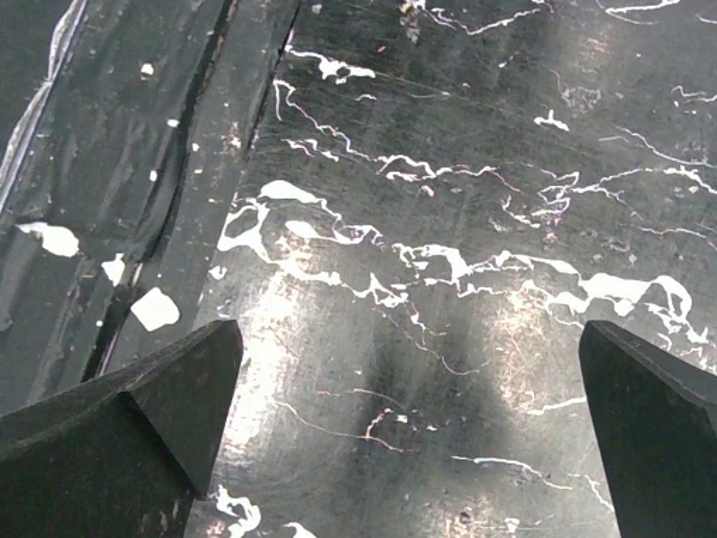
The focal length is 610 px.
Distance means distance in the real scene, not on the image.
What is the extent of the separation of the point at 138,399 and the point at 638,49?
0.908ft

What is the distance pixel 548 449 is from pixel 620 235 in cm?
10.3

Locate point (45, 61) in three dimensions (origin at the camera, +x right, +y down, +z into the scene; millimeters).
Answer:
(-148, -99, 301)

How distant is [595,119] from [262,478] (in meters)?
0.224

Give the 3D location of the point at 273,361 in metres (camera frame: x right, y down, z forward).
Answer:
(-0.037, 0.041, 0.281)

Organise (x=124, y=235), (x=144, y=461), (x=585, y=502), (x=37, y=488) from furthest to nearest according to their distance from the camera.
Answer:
(x=124, y=235)
(x=585, y=502)
(x=144, y=461)
(x=37, y=488)

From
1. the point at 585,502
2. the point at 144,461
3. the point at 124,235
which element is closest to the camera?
the point at 144,461

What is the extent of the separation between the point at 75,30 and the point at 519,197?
0.748 ft

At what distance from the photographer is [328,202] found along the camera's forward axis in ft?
0.937

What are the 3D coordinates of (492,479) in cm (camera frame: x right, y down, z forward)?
(5.9, 9.3, 26.7)

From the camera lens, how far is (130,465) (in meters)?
0.098

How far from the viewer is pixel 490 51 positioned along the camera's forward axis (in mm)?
286

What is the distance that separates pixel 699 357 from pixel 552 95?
0.139 metres

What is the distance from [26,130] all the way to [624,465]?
29.6 cm

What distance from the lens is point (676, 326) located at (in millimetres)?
266

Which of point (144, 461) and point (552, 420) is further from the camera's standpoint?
point (552, 420)

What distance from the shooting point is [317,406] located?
277mm

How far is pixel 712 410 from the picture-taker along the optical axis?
0.083m

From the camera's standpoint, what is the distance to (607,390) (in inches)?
4.90

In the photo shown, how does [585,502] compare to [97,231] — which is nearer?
[585,502]

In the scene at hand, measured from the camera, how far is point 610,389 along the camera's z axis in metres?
0.121

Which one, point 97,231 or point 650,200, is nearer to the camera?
point 650,200

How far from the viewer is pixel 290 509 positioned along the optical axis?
274 millimetres
